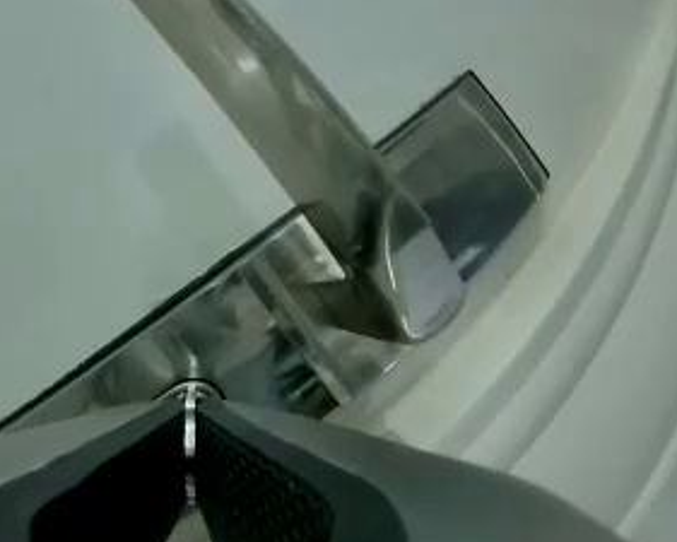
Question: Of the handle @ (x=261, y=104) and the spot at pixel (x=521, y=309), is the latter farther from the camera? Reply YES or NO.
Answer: YES

